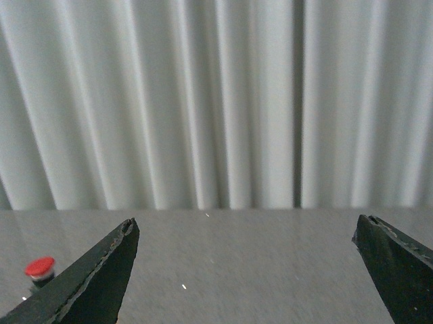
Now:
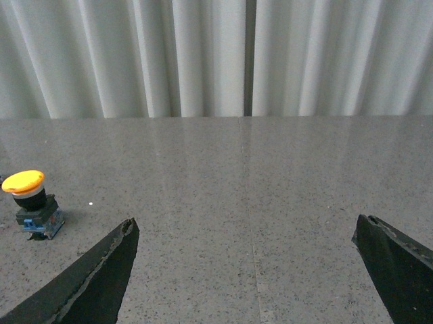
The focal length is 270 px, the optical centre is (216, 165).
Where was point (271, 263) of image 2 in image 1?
out of view
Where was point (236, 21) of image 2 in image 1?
[283, 121]
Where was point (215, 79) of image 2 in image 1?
[263, 171]
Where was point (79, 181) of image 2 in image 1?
[137, 297]
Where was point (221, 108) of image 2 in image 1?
[269, 198]
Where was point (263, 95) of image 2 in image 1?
[312, 186]
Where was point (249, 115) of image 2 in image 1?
[299, 206]
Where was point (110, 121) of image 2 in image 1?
[162, 213]
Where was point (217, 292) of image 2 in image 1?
out of view
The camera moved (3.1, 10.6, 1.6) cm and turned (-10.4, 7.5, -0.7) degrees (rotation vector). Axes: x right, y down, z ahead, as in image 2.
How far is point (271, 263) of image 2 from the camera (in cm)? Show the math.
Match in image 1: out of view, so can't triangulate
Estimated depth ≈ 28.7 cm
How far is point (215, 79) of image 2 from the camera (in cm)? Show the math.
Match in image 1: (263, 171)
Lens distortion: small
With the camera's turn undone = (263, 171) rotated by (10.4, -7.5, 0.7) degrees = (228, 122)
Parallax in y = 122 − 79 = 43 px
Pixels from centre = 122 − 165 = -43 px
Depth = (focal length × move down − pixels from centre × move ahead) ÷ parallax = (270 × 10.6 − (-43) × 1.6) ÷ 43 = (2862 − (-68.8)) ÷ 43 = 2930.8 ÷ 43 = 68.2 cm
